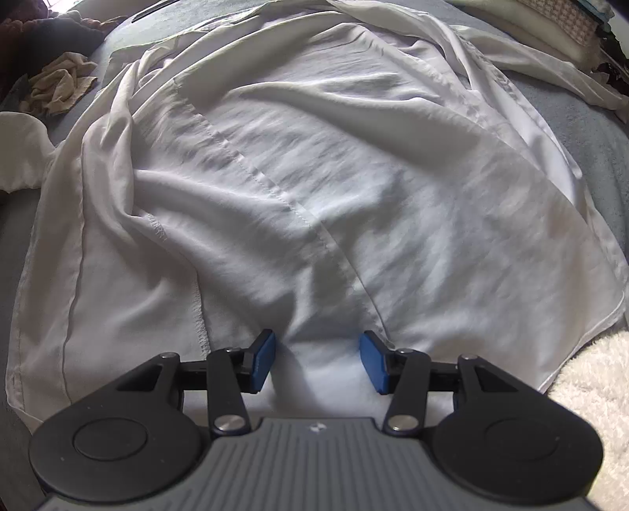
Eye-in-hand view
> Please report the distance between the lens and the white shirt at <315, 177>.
Approx. 17.8cm
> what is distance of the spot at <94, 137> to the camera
Approx. 20.6cm
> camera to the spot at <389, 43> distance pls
Approx. 23.0cm
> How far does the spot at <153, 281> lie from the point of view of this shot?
Approx. 16.6cm
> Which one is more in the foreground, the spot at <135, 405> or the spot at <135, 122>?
The spot at <135, 405>
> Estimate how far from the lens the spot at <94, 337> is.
Approx. 15.4cm
